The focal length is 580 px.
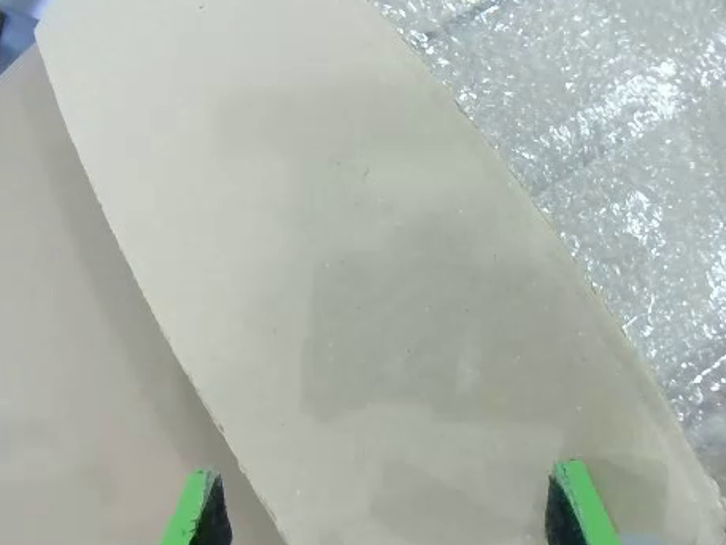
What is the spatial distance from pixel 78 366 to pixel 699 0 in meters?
0.37

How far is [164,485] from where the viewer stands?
0.799 ft

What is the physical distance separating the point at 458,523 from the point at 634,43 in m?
0.23

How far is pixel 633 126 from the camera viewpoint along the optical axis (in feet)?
0.78

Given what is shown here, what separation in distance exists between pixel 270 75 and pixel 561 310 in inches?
4.50

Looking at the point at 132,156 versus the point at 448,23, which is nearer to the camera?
the point at 132,156

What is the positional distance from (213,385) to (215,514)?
0.237ft

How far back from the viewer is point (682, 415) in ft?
0.67

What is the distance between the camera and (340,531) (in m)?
0.17

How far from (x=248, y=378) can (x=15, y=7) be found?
2023 millimetres

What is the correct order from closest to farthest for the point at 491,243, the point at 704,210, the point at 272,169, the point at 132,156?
the point at 491,243, the point at 272,169, the point at 132,156, the point at 704,210

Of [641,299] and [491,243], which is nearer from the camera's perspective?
[491,243]

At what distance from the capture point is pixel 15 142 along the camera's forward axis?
29.3 centimetres

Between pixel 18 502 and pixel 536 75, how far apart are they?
1.117 ft

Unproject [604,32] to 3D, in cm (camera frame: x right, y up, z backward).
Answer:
(11.5, 11.8, -24.6)

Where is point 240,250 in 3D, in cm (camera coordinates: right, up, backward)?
(-3.9, 0.7, -18.3)

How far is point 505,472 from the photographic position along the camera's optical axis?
0.490ft

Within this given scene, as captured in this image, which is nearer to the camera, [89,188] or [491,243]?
[491,243]

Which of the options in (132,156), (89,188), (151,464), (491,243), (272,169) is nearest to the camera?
(491,243)

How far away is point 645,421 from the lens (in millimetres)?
133

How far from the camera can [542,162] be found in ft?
0.78

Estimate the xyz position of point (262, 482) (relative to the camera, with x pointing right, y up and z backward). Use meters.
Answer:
(-0.034, -0.070, -0.184)

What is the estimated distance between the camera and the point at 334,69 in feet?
0.55
